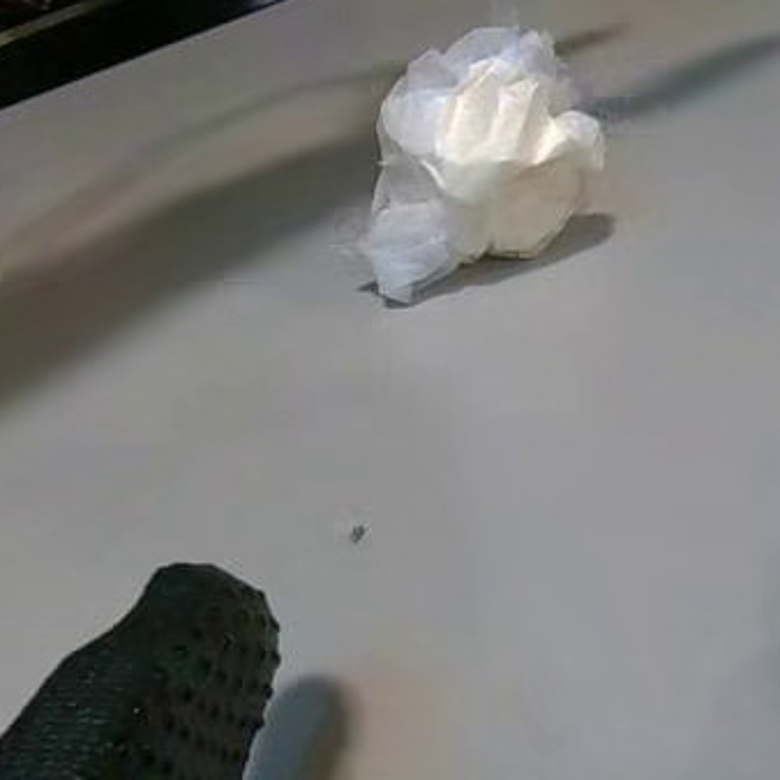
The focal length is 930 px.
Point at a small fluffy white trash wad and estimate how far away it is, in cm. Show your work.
Pixel: (490, 153)
Endpoints: (376, 189), (584, 114)
Size in the image = √((584 − 376)² + (189 − 114)²) = 221 px
Actual size ≈ 4.4 cm
Depth = focal length × actual size ÷ size in the image = 930 × 4.4 ÷ 221 = 18.5 cm
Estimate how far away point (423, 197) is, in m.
0.184
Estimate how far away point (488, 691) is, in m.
0.107
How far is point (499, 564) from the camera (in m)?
0.123
